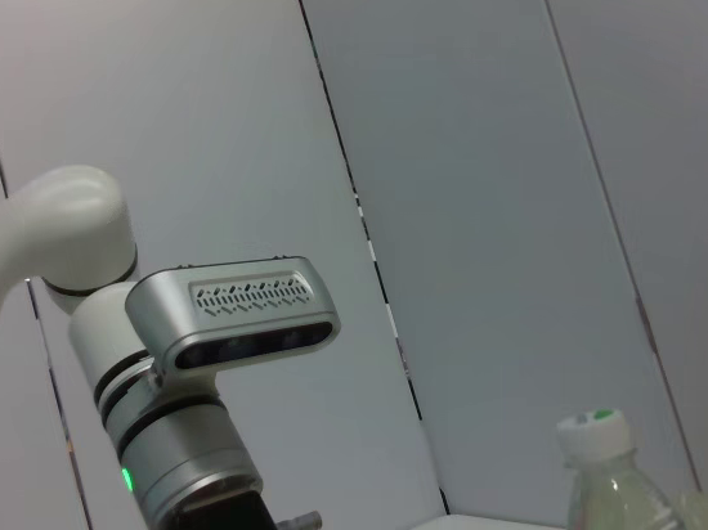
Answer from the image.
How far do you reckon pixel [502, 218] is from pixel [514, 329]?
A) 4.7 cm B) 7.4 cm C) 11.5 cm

C)

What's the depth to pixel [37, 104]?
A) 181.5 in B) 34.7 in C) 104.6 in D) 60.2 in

B)

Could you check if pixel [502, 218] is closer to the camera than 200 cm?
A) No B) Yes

B)

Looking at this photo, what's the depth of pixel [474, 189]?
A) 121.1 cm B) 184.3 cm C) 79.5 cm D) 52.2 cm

C)

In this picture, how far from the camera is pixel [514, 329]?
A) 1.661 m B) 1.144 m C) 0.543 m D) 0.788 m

D)

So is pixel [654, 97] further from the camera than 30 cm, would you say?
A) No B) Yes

B)

